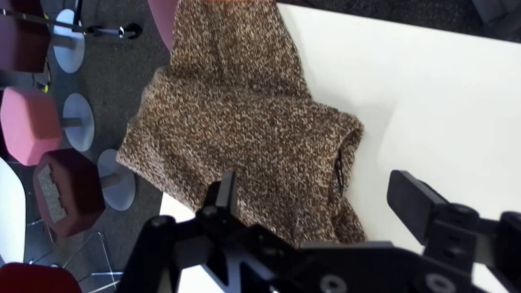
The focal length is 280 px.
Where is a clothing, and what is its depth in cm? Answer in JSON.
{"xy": [230, 117], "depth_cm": 36.5}
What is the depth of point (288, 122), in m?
0.360
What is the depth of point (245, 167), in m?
0.352
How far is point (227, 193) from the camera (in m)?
0.131
